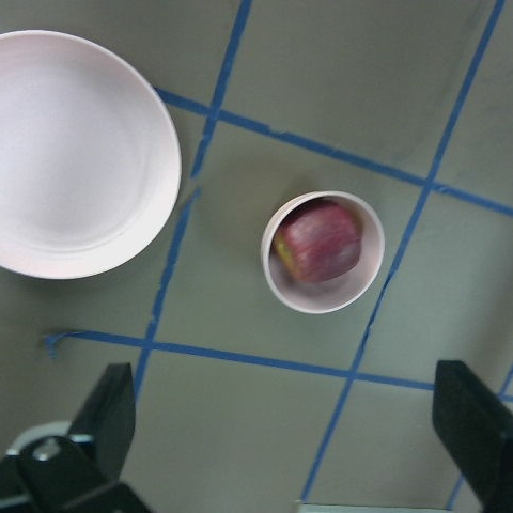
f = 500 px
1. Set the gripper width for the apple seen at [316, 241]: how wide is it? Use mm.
74 millimeters
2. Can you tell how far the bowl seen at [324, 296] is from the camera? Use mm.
488 millimeters
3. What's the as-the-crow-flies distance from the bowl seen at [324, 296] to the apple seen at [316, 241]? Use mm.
76 millimeters
